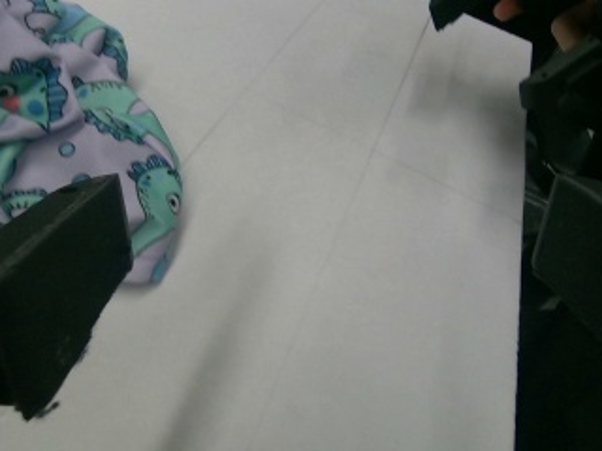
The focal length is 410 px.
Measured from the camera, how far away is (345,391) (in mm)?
175

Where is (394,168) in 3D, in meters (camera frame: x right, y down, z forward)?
(0.060, -0.037, 0.263)

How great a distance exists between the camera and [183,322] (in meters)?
0.17

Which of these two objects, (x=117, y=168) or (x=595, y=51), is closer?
(x=117, y=168)

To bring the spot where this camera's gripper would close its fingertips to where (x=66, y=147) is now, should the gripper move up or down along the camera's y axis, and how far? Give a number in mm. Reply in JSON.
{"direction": "up", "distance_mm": 27}

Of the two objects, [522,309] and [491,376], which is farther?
[522,309]

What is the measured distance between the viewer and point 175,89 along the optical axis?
25.2 cm

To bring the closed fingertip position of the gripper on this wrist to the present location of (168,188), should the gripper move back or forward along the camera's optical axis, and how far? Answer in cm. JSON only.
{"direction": "forward", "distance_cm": 7.7}

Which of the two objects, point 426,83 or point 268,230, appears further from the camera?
point 426,83

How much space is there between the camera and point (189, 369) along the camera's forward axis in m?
0.16

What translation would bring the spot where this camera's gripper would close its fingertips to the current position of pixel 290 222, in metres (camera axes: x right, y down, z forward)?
(-0.012, 0.003, 0.110)

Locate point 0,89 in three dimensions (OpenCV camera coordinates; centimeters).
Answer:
(-12.1, -5.5, 16.5)

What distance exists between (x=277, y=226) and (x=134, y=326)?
0.08 m

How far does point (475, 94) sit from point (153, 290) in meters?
0.30

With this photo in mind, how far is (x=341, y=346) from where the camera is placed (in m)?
0.19

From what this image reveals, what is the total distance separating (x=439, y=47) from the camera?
1.221 feet

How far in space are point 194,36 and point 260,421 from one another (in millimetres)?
254

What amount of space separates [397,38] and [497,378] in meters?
0.29

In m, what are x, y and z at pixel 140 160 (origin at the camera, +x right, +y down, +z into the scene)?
(-0.070, -0.028, 0.180)

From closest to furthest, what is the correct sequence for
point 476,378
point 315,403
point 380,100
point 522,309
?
point 315,403, point 476,378, point 522,309, point 380,100

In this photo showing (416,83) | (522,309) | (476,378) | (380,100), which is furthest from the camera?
(416,83)

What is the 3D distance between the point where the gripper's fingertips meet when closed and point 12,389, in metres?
0.07

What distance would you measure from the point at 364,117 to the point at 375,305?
0.14 m

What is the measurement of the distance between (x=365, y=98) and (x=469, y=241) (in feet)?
0.42

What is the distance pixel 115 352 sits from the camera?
0.16 m

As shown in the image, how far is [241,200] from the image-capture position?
218 mm

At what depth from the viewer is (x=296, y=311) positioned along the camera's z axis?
190 mm
